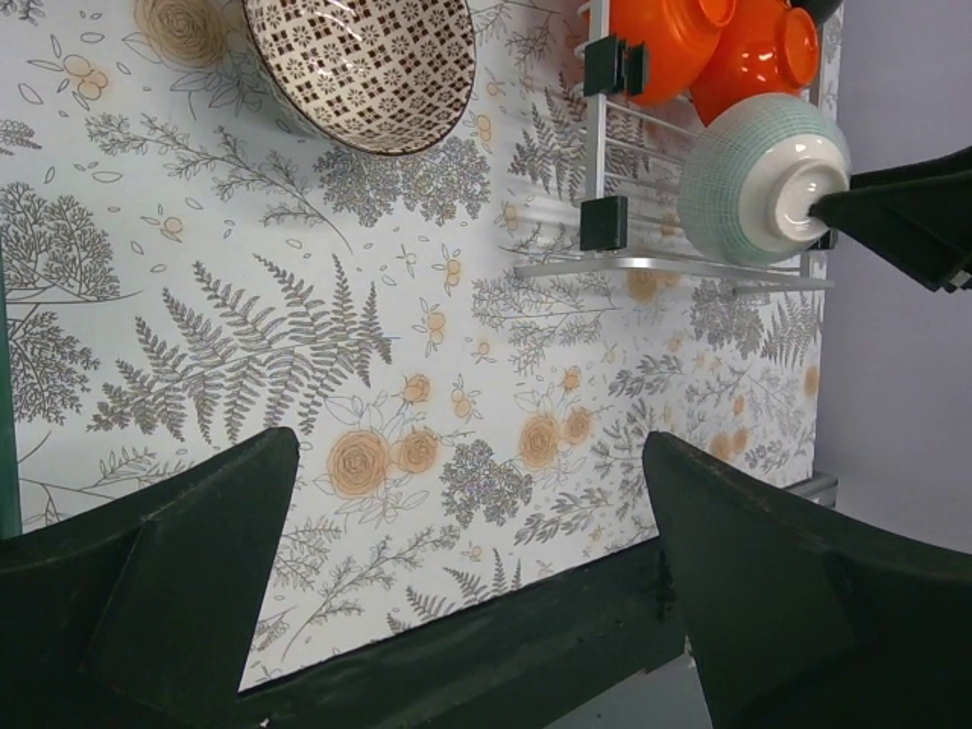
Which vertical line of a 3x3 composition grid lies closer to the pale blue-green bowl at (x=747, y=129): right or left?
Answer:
right
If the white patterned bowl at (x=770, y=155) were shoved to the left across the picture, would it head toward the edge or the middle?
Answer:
the middle
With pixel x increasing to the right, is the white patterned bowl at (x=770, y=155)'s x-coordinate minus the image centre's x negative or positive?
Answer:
positive
